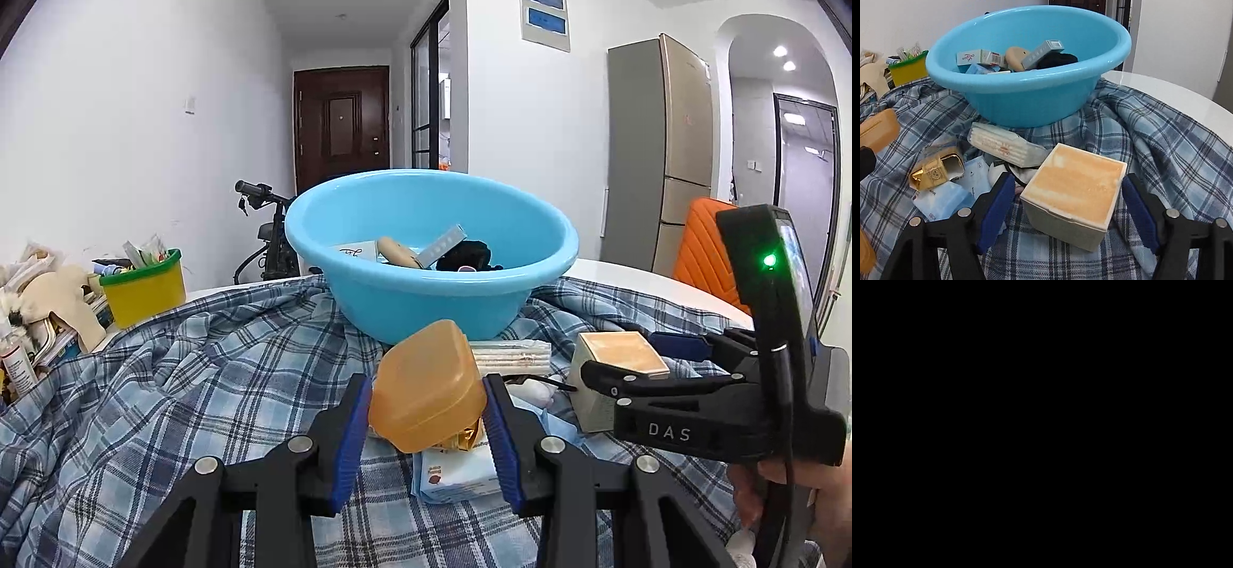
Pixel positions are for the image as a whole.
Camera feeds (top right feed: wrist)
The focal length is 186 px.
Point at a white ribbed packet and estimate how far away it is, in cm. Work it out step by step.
Pixel: (1004, 146)
Edge pixels: (1001, 159), (1013, 132)
Size in pixels = √((1013 − 1001)² + (159 − 132)²) = 30 px
True size ≈ 2.8 cm
Depth = focal length × true size / size in pixels = 186 × 2.8 / 30 = 17.4 cm
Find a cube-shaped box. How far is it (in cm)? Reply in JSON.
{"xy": [1074, 196], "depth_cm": 11.1}
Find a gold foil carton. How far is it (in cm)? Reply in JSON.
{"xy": [937, 168], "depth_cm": 12.6}
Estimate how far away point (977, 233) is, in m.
0.063
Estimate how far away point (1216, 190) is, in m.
0.157
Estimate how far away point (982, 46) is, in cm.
32.0
